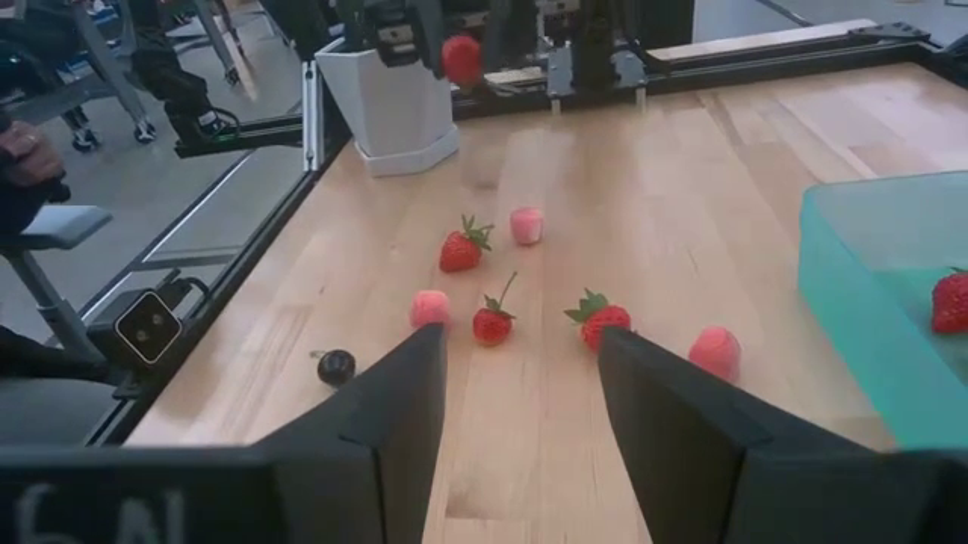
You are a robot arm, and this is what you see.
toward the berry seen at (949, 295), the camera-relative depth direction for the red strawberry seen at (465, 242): closer
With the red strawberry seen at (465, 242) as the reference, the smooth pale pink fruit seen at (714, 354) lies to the right in the picture.
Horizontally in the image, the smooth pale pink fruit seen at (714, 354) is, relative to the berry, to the left.
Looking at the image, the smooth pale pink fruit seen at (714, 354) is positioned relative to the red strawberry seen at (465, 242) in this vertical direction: down.
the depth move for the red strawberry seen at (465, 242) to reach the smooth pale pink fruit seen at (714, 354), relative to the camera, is closer
